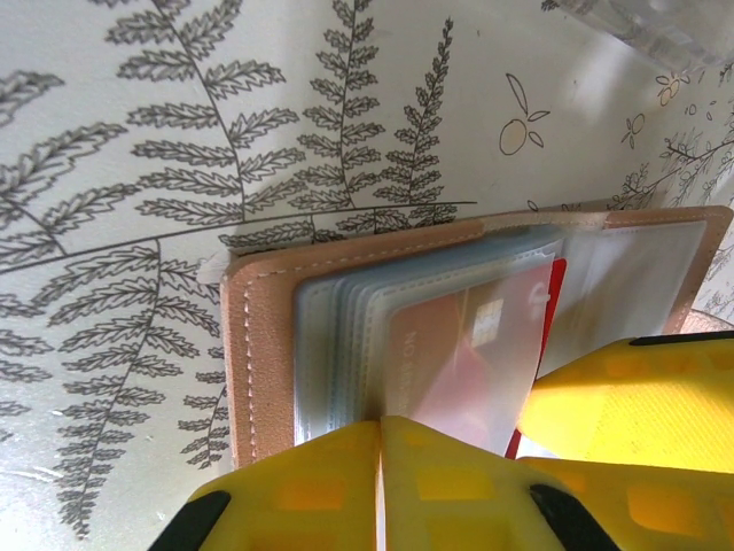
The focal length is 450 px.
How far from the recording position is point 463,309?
0.302 feet

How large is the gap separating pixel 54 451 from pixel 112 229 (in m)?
0.038

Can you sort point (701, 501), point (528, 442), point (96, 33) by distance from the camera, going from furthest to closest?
point (528, 442)
point (701, 501)
point (96, 33)

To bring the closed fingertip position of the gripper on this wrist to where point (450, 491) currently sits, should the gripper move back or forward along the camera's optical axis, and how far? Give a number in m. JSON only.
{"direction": "back", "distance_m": 0.023}

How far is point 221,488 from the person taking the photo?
0.065 meters

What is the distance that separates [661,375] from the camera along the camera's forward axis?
4.36 inches

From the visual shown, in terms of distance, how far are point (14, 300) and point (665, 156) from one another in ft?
0.554

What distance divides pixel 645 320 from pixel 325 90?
0.141 meters

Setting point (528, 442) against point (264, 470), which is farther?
point (528, 442)

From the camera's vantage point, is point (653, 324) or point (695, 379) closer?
point (695, 379)

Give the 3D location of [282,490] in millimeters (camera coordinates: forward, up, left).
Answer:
(65, -32, 13)

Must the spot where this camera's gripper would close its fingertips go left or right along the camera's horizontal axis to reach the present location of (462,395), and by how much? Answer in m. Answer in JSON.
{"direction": "right", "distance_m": 0.019}

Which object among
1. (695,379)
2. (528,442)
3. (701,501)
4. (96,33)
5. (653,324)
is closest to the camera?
(96,33)

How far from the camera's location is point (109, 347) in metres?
0.068

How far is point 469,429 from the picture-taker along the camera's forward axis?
0.363ft

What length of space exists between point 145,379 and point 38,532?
31 mm

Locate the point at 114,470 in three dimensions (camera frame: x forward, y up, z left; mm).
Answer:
(77, -34, 45)

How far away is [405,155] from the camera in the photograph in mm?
84

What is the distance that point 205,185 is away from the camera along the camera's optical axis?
0.066m

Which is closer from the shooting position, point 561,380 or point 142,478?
point 142,478

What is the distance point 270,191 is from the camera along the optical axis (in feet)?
0.236

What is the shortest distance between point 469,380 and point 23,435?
8.3cm

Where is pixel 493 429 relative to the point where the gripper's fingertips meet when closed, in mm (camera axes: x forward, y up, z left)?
(24, -6, -31)

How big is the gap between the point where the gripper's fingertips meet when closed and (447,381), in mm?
19

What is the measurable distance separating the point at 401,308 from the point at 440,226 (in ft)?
0.075

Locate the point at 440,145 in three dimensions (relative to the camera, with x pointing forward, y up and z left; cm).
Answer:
(8.8, 2.6, -1.4)

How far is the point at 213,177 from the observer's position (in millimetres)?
66
